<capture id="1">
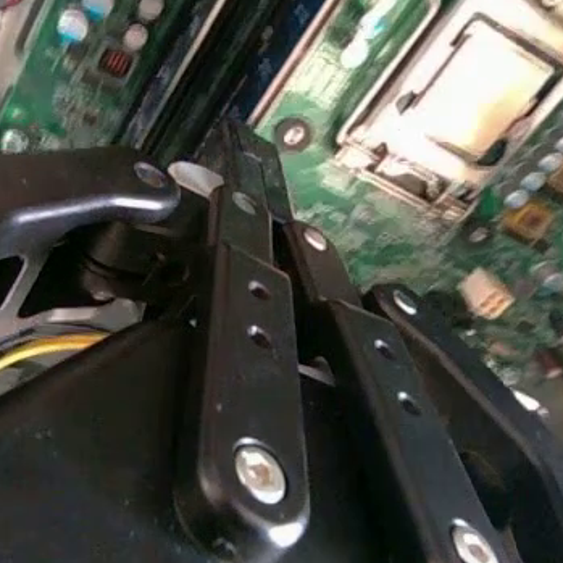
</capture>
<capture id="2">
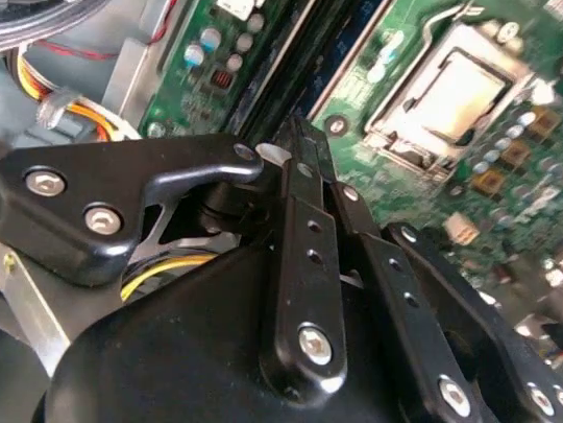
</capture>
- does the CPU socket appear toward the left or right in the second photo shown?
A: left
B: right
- B
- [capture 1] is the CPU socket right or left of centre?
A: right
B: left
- A
